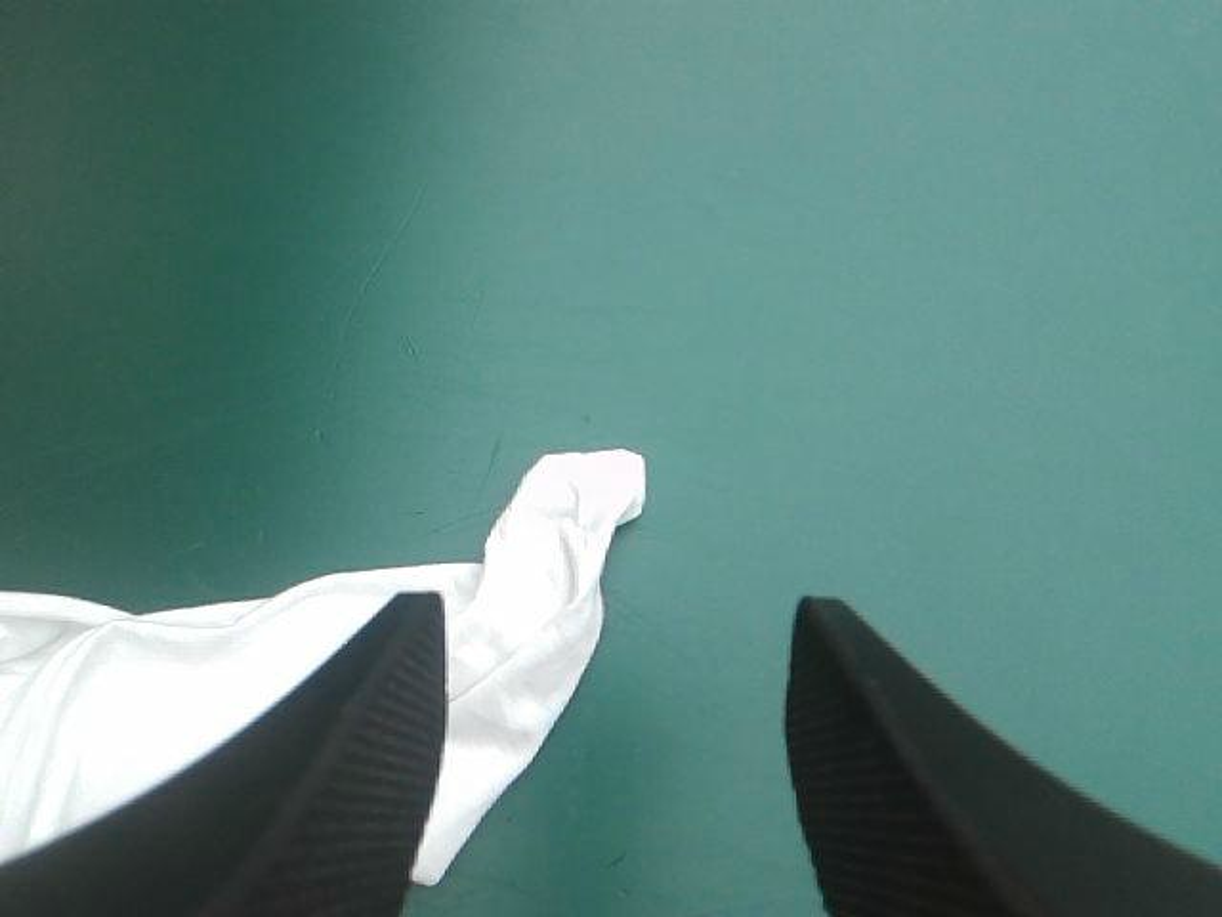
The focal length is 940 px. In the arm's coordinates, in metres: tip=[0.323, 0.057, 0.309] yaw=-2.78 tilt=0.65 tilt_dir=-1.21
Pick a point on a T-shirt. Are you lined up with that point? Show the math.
T-shirt: pixel (571, 501)
Where the gripper would land if lowered vertically: (605, 683)
Gap right in the image ≈ -0.014 m
Gap up in the image ≈ 0.066 m
Image right, in the arm's axes = (cos(yaw), sin(yaw)) = (cos(-2.78), sin(-2.78)) = (-0.935, -0.354)
Image up, in the arm's axes = (-sin(yaw), cos(yaw)) = (0.354, -0.935)
Move = gap right × image right + gap up × image up = -0.014 × (-0.935, -0.354) + 0.066 × (0.354, -0.935) = (0.036, -0.057) m
Goal = tip + move = (0.323, 0.057) + (0.036, -0.057) = (0.359, 0.000) m
Length of the move = √(0.036² + (-0.057)²) = 0.067 m
Lined up (within 0.02 m)? 0.067 ≥ 0.02, so no
